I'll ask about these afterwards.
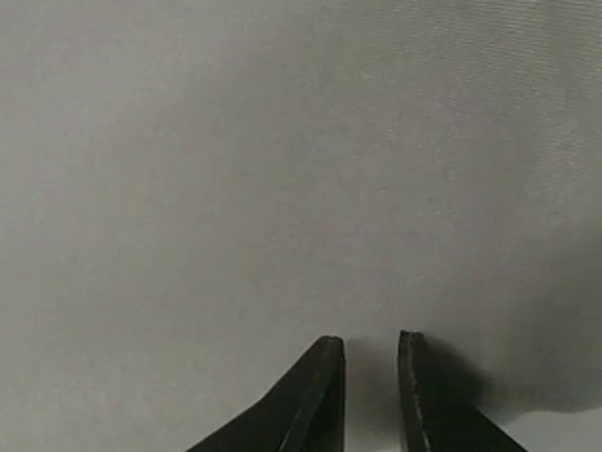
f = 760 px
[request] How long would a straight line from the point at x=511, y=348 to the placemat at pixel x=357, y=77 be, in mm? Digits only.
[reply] 62
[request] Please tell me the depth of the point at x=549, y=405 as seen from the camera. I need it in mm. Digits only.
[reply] 142
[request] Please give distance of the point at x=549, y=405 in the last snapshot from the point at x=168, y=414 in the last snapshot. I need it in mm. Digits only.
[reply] 97
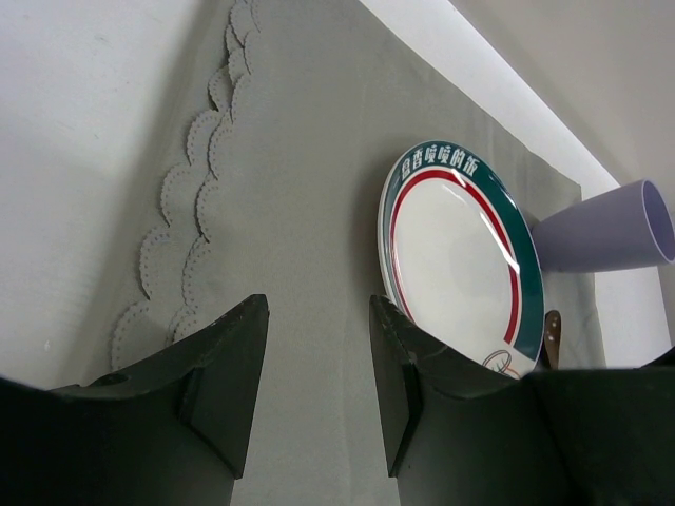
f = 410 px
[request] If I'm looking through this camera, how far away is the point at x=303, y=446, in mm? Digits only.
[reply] 213
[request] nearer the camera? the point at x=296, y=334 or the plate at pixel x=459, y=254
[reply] point at x=296, y=334
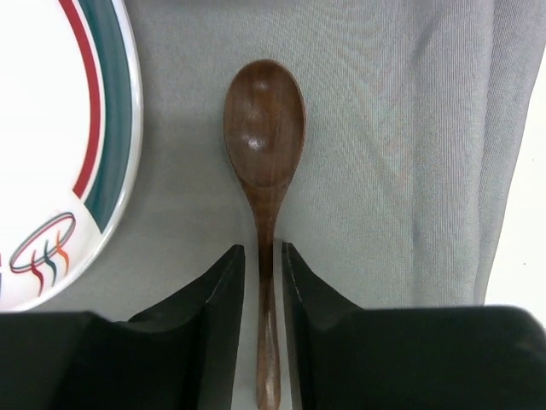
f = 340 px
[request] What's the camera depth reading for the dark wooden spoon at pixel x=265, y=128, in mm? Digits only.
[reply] 131
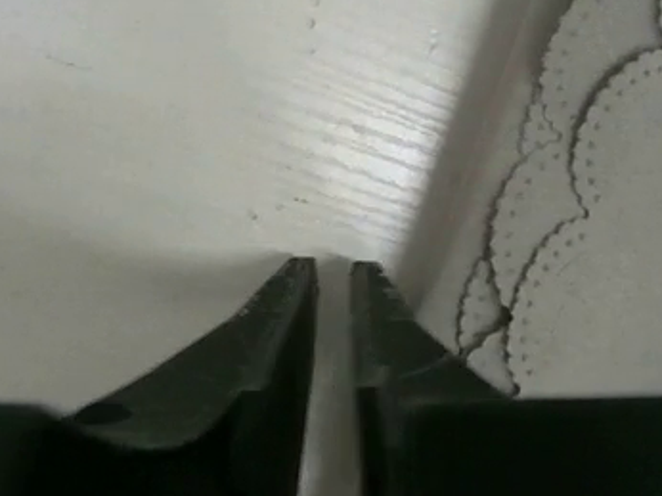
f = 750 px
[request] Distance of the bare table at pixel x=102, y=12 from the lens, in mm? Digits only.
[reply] 141
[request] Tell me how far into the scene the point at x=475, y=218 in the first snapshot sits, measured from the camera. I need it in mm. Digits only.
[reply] 142
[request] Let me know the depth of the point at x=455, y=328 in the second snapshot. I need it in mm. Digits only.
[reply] 307
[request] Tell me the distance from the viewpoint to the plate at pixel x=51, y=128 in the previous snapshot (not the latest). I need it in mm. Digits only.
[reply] 140
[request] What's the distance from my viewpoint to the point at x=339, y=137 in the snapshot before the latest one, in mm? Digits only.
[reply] 143
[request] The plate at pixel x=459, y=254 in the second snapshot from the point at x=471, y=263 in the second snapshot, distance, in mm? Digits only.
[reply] 17
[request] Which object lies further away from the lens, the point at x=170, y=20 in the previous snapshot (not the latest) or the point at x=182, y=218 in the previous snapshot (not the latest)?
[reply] point at x=182, y=218 in the previous snapshot (not the latest)
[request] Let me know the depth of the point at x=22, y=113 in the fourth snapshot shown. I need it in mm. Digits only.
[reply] 141
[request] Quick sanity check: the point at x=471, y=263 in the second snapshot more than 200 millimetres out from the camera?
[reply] Yep.
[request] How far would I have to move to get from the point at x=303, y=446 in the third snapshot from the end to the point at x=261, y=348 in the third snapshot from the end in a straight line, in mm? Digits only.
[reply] 96
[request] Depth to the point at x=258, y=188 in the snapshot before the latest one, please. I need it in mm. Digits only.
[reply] 140
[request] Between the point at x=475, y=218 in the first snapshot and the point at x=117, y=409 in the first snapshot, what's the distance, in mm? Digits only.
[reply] 113
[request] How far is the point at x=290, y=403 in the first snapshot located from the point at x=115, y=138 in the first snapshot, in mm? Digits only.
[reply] 106
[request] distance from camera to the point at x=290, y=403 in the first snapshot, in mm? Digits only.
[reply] 106
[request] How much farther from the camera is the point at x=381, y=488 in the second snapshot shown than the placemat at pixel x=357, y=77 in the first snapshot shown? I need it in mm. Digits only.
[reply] 85
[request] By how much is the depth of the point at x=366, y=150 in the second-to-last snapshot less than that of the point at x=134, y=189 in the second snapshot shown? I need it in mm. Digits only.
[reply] 53
